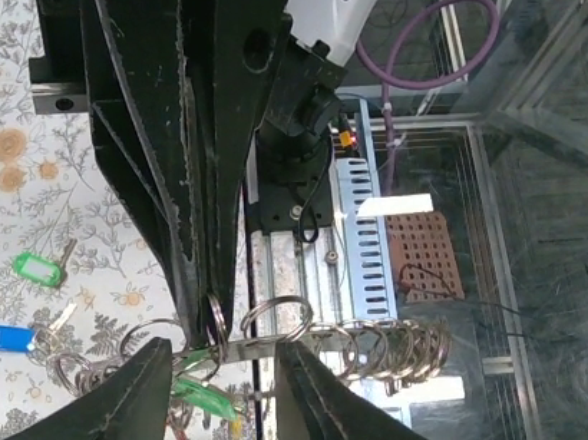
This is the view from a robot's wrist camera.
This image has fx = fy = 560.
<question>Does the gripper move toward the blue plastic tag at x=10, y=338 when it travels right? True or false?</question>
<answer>false</answer>
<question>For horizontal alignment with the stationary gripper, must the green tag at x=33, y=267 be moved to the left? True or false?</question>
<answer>false</answer>
